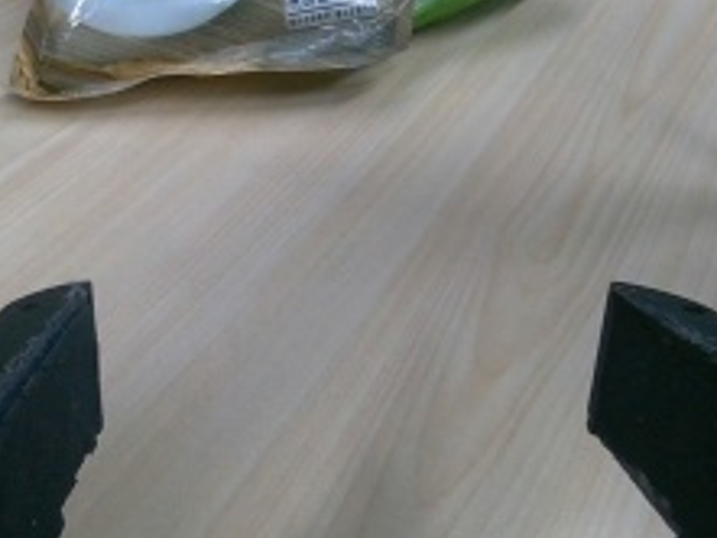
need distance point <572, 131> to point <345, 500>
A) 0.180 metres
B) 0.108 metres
A) 0.180 metres
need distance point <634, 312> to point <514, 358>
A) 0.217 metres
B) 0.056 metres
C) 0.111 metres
C) 0.111 metres
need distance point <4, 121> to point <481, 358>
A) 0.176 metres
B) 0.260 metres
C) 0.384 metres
A) 0.176 metres
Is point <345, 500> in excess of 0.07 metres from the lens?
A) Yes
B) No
A) Yes
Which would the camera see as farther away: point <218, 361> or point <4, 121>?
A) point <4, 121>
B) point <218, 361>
A) point <4, 121>
